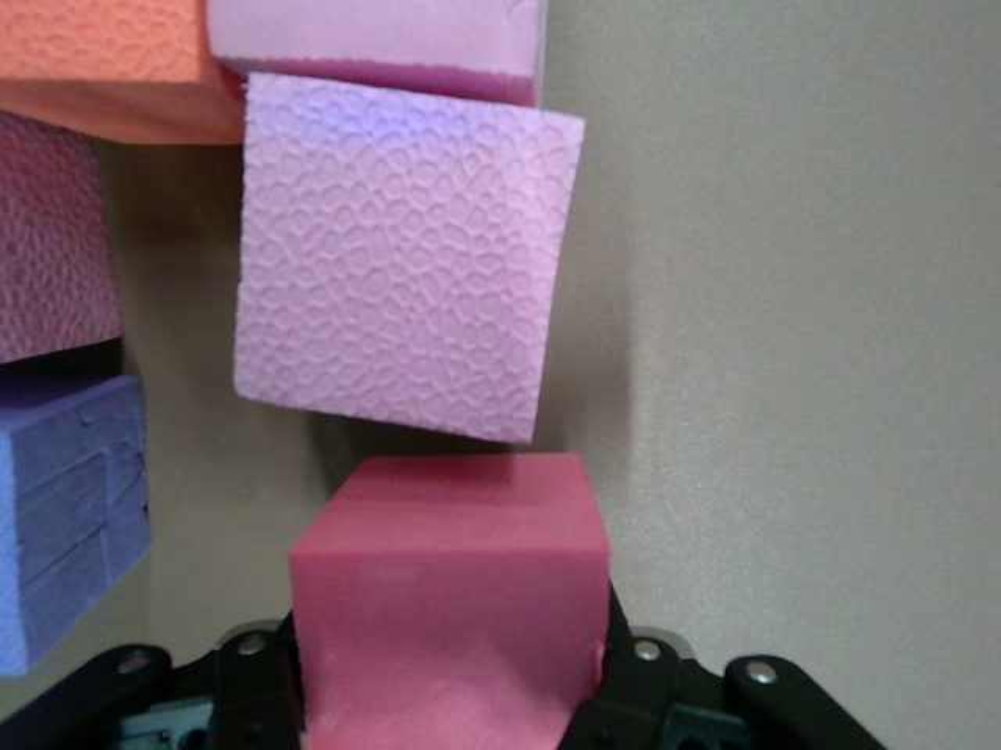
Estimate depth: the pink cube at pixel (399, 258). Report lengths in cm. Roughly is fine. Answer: In this image, the depth of the pink cube at pixel (399, 258) is roughly 11cm.
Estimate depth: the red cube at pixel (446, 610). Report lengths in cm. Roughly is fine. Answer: In this image, the depth of the red cube at pixel (446, 610) is roughly 11cm.
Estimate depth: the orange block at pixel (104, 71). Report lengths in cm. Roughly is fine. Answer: In this image, the depth of the orange block at pixel (104, 71) is roughly 11cm.
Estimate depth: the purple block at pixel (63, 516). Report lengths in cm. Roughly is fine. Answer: In this image, the depth of the purple block at pixel (63, 516) is roughly 15cm.
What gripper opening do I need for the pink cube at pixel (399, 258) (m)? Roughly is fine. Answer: The estimated width of the pink cube at pixel (399, 258) is 0.06m.
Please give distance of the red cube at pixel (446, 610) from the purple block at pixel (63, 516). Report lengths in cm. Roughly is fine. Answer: The red cube at pixel (446, 610) and the purple block at pixel (63, 516) are 11cm apart.
